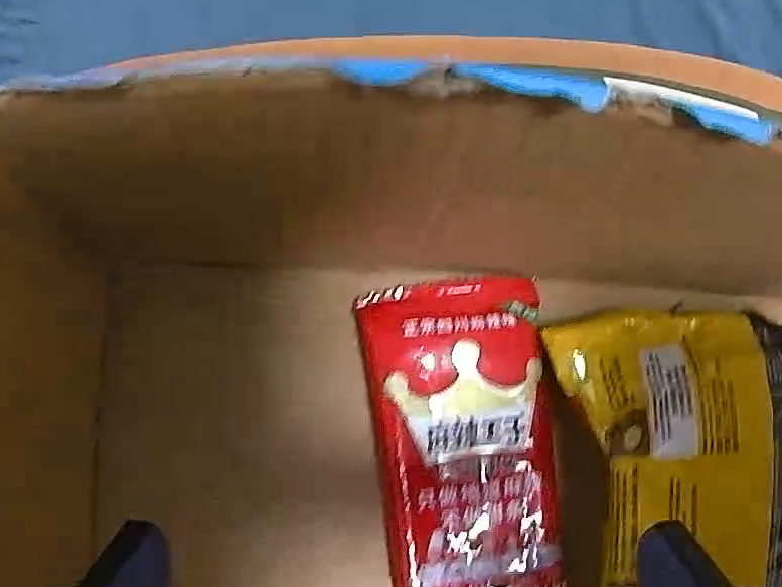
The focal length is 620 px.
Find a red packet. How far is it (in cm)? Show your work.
Location: (454, 368)
Edge pixels: (383, 498), (553, 477)
Size in pixels = sqrt((553 - 383)^2 + (498 - 477)^2) = 171 px
Physical size: about 5.5 cm
Distance = focal length * physical size / size in pixels = 620 * 5.5 / 171 = 19.9 cm
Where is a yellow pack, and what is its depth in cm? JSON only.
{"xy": [672, 395], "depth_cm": 17.6}
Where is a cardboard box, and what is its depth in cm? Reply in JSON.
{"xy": [96, 295], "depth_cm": 18.6}
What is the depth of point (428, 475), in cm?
18.8
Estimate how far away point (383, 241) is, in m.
0.180
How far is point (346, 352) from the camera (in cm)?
19.8
